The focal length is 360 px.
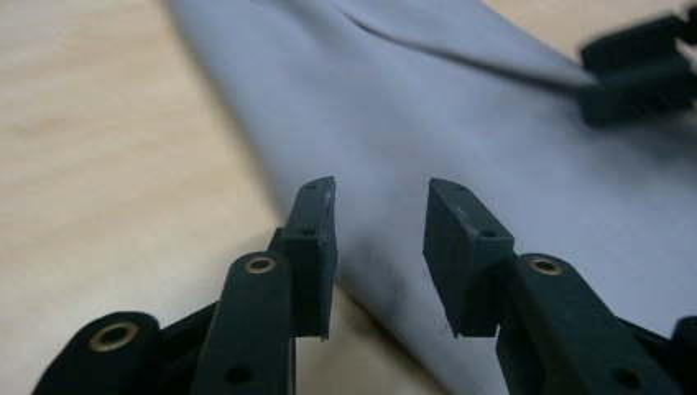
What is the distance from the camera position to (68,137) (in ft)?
0.502

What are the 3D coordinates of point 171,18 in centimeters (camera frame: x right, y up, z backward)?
(-10.4, 10.6, -20.9)

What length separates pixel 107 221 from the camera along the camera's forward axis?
13.3cm

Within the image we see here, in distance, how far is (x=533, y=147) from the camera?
6.91 inches

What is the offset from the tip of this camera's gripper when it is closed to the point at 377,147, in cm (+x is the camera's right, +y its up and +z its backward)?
(0.4, 3.1, -5.3)

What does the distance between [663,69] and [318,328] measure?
164 mm

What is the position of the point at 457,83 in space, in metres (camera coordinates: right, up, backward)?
(0.062, 0.065, -0.201)

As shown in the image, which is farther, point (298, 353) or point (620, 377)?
point (298, 353)

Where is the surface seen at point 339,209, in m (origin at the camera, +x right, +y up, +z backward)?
(-0.003, -0.004, -0.134)

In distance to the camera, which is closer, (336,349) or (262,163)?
(336,349)

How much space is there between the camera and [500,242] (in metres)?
0.072

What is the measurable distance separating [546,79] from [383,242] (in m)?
0.149

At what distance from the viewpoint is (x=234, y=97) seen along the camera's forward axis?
0.174m

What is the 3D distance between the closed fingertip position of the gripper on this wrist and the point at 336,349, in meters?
0.044

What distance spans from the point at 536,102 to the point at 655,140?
0.058 meters

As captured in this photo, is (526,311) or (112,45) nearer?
(526,311)

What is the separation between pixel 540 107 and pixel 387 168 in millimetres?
100

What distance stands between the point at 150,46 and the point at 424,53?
155 mm

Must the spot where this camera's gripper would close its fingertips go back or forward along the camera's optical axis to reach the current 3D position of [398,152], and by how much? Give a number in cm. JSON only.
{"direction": "forward", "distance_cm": 5.2}

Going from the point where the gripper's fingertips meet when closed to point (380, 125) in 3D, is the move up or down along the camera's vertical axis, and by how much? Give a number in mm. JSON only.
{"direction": "up", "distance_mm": 43}

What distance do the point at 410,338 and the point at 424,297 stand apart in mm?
14

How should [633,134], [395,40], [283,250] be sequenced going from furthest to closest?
[395,40] → [633,134] → [283,250]

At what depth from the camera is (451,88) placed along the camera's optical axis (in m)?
0.198

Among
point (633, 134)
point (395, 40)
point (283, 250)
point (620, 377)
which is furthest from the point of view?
point (395, 40)

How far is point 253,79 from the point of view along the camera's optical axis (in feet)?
0.598

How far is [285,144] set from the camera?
163 millimetres

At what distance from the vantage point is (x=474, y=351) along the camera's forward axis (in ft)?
0.320
